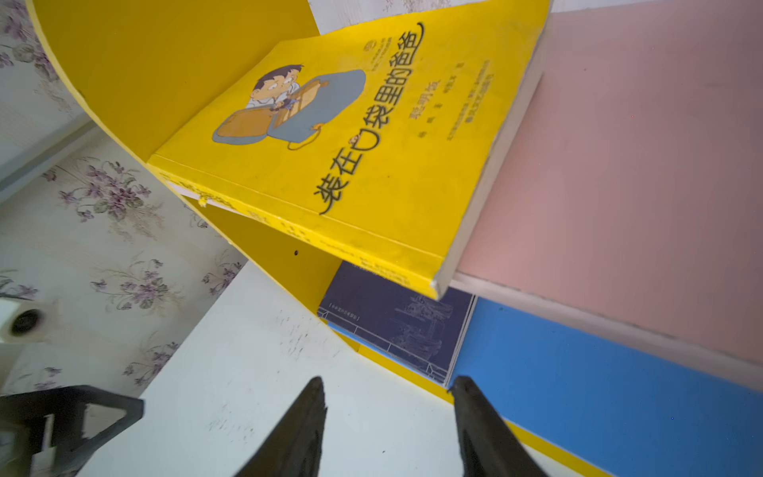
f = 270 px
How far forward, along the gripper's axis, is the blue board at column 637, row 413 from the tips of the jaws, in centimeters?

9.1 centimeters.

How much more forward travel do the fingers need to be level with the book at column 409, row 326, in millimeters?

177 millimeters.

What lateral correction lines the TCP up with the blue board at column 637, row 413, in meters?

0.239 meters to the right.

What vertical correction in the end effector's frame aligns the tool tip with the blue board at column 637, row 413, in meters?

0.167 meters down.

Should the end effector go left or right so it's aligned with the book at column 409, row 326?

Right.

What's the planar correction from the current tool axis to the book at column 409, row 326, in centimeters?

3.0 centimeters to the right, 14.6 centimeters down.

